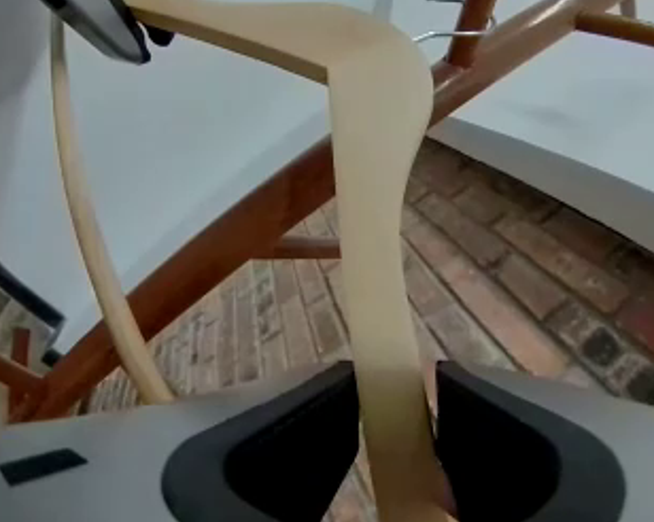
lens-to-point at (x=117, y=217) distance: 836 mm
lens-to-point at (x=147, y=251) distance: 882 mm
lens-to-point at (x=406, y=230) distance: 571 mm
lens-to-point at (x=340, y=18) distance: 119 mm
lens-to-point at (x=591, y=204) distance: 275 mm
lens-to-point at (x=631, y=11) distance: 152 mm
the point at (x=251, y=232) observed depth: 182 mm
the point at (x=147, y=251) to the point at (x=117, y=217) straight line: 120 mm
